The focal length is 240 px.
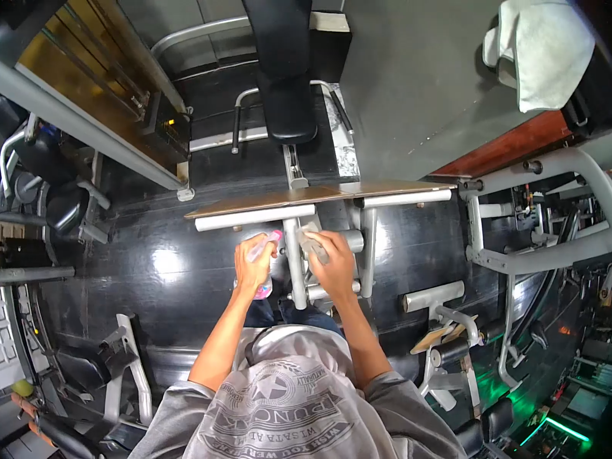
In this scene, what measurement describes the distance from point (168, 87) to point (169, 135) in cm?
29.1

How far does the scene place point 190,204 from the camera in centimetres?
127.4

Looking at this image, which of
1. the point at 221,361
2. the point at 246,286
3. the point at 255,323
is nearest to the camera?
the point at 221,361

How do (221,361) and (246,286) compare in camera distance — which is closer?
(221,361)

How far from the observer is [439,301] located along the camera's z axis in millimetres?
1280

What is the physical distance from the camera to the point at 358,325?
42.3 cm

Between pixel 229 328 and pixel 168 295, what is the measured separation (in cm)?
117.0

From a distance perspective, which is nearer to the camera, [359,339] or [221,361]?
[221,361]

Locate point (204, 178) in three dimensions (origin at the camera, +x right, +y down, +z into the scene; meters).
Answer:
(-0.625, -0.322, 1.334)

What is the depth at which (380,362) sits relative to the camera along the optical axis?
38.4 centimetres

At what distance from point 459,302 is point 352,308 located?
1347mm

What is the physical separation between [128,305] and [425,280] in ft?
6.589

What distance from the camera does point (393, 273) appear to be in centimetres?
138.9

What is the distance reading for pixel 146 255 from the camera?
1.244 meters

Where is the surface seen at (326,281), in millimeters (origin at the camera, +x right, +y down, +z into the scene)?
(39, 99, 441)

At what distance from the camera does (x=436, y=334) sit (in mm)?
1115

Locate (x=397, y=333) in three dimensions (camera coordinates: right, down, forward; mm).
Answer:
(585, 647, 1299)

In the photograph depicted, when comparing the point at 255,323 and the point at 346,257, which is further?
the point at 255,323

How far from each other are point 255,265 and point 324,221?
97.6cm

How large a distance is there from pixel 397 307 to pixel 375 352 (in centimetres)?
110.0

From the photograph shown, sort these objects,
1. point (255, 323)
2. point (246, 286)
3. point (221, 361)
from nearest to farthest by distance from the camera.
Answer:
point (221, 361) → point (246, 286) → point (255, 323)

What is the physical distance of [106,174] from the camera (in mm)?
1113

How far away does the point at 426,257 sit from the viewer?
4.669ft
